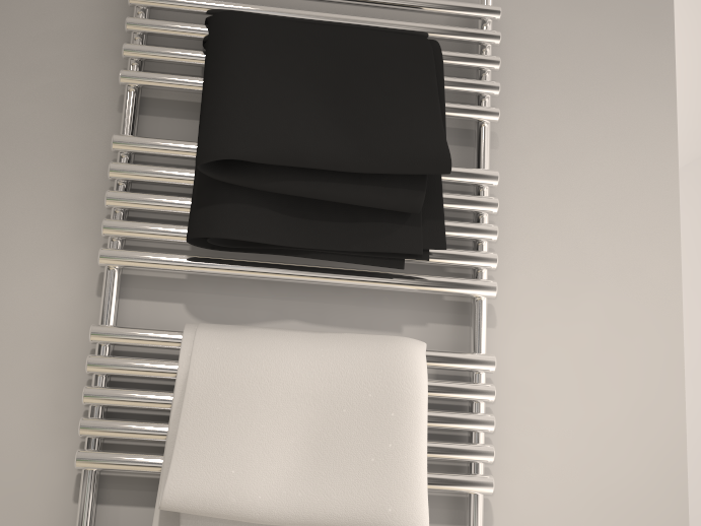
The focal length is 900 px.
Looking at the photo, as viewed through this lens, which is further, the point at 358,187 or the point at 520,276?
the point at 520,276

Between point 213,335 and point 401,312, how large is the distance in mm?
241

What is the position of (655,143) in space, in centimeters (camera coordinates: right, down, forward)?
(40, -16, 121)

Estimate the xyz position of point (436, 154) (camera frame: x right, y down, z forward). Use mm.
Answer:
(96, -121, 1006)

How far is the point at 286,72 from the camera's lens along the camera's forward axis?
3.33ft

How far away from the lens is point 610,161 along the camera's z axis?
1193 mm

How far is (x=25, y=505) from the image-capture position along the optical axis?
1.00 m

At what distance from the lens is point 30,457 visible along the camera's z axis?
1.01 meters

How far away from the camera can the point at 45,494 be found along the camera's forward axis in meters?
1.00

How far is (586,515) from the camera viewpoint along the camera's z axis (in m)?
1.10

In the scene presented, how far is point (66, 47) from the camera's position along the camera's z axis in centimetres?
110

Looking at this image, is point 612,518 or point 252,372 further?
point 612,518

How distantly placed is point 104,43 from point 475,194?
503 millimetres

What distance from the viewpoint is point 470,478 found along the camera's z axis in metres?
1.04

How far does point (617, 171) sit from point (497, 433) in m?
0.38

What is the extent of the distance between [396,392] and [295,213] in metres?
0.23

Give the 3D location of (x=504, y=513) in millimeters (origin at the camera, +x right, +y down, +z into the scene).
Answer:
(182, 296, 1085)

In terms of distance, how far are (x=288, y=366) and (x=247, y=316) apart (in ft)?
0.37

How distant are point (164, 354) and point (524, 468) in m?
0.45

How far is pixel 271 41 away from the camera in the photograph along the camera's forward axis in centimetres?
103

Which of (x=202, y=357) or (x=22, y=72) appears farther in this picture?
(x=22, y=72)

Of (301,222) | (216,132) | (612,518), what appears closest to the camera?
(216,132)

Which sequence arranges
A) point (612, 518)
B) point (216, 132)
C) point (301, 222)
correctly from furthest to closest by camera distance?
point (612, 518)
point (301, 222)
point (216, 132)
